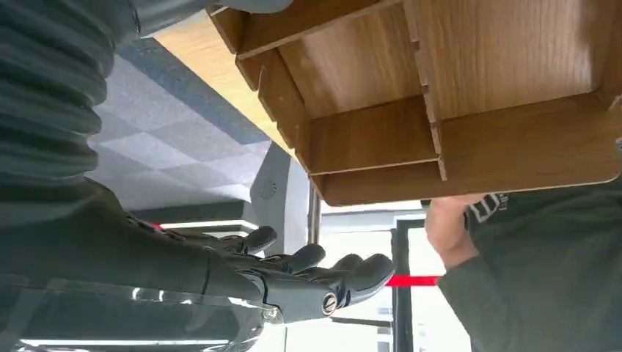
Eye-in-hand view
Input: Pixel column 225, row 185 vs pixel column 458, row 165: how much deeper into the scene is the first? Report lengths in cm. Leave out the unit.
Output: 260.3
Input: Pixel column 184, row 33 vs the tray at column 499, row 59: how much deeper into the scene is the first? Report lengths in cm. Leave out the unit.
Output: 7.5
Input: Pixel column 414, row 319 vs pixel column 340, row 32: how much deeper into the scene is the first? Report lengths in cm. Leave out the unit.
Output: 279.1
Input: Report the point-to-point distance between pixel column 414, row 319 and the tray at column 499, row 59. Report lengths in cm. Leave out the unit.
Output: 325.4
